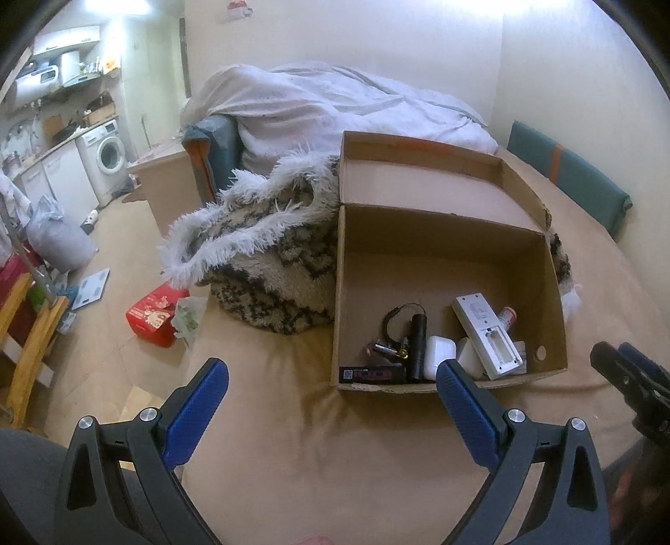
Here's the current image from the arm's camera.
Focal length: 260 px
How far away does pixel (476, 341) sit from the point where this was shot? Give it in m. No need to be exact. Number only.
0.27

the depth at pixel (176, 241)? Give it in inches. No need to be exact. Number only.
14

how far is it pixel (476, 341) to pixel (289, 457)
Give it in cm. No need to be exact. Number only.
25

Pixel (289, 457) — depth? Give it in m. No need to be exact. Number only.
0.22

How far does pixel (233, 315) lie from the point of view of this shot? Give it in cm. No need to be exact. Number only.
35

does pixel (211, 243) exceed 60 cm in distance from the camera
No.

